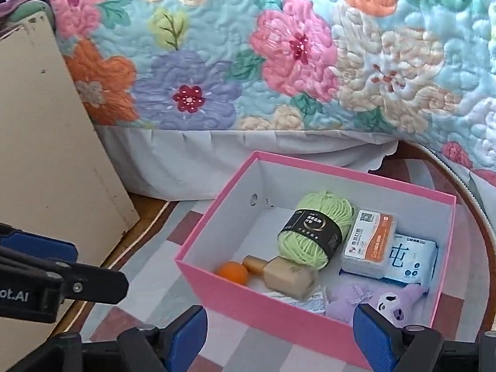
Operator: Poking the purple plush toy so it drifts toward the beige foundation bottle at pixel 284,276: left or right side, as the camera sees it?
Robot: right
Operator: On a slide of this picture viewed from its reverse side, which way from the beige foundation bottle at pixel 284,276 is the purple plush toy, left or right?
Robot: left
